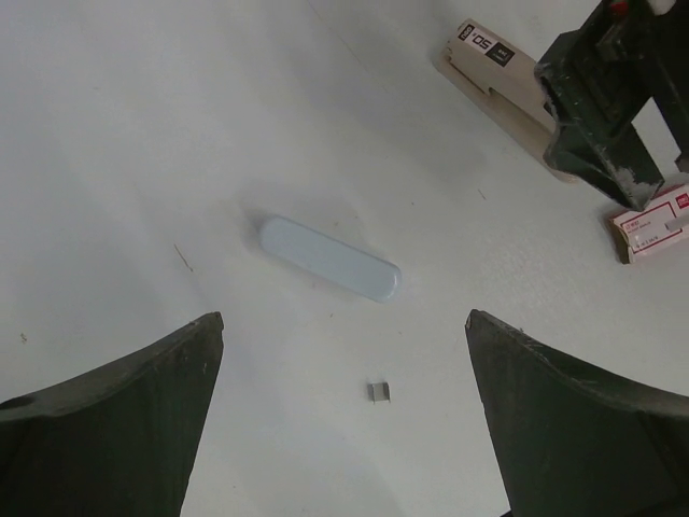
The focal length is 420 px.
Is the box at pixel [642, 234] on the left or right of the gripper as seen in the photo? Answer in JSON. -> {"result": "right"}
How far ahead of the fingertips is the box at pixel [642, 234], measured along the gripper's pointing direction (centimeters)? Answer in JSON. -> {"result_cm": 14.2}
